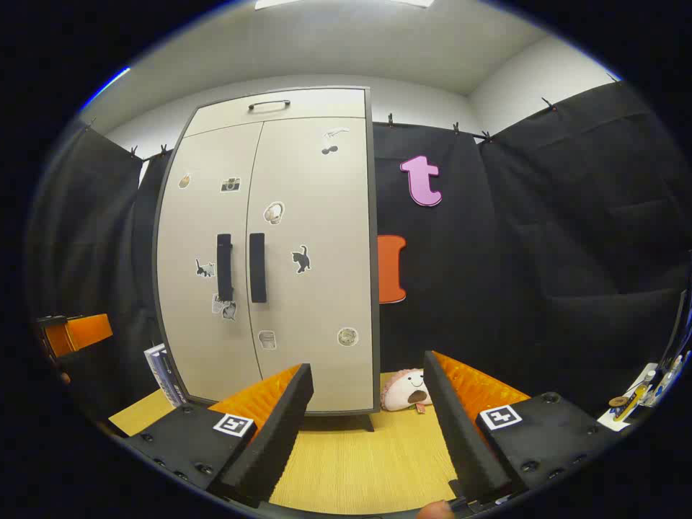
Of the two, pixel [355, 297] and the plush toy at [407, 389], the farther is the plush toy at [407, 389].
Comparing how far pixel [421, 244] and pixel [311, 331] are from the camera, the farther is pixel [421, 244].
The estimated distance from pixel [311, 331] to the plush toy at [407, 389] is 0.421 meters.
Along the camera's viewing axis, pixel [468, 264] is 1.127 meters out.
